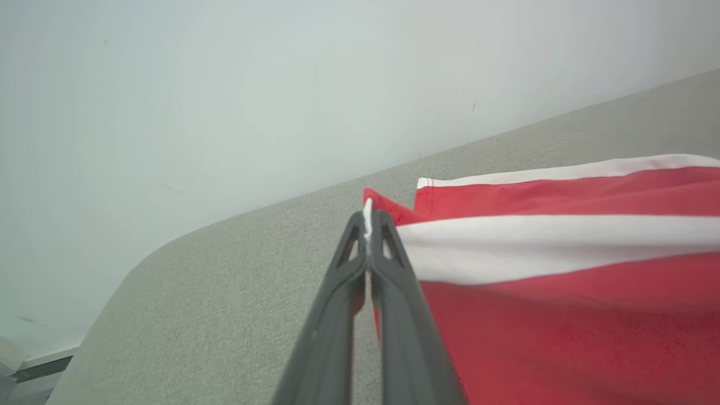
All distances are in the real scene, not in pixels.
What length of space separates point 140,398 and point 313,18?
0.54 m

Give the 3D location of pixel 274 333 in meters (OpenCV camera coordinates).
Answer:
(-0.068, 0.106, 0.242)

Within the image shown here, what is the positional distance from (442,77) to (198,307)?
1.755 ft

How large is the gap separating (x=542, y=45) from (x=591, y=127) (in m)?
0.25

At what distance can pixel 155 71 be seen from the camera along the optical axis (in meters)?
0.50

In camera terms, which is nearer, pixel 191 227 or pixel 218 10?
pixel 218 10

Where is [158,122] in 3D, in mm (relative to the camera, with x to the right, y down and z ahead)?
(-351, -141, 536)

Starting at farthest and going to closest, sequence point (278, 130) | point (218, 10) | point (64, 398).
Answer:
point (278, 130), point (218, 10), point (64, 398)

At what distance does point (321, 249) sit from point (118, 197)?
0.49 meters

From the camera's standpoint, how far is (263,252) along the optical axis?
34.2 centimetres

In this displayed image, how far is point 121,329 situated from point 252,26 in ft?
1.53

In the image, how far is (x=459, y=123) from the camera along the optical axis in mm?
616

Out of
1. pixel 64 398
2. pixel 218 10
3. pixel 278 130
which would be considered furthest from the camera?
pixel 278 130

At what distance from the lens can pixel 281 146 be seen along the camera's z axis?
0.59 meters

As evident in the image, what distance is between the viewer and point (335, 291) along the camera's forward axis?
0.249 ft

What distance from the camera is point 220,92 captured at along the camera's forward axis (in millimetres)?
535

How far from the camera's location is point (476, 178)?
367 mm

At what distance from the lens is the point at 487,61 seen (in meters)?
0.57

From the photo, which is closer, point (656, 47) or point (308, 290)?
point (308, 290)

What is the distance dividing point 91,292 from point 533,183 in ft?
2.83

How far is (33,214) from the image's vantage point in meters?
0.56

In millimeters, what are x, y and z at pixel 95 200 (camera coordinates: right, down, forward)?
(-498, -4, 567)

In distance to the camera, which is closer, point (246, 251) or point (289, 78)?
point (246, 251)
